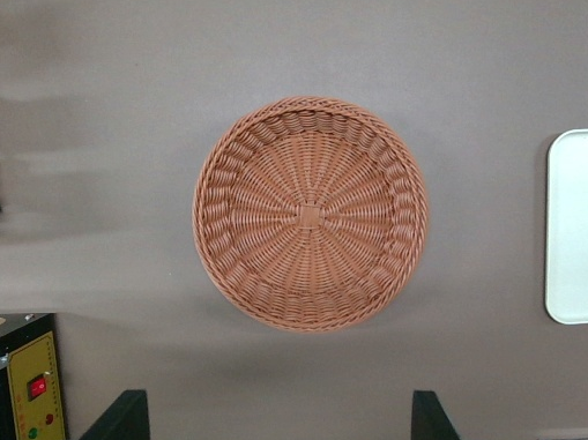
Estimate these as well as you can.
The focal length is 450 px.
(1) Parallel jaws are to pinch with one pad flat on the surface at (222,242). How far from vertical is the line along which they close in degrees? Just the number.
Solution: 49
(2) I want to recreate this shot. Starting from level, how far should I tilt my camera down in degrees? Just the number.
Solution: 85
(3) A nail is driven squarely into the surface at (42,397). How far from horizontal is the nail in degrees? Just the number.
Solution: 1
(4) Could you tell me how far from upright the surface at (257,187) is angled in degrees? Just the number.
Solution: 87
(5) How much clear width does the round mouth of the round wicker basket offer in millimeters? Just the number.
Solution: 276
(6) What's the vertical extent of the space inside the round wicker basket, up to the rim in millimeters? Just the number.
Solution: 48
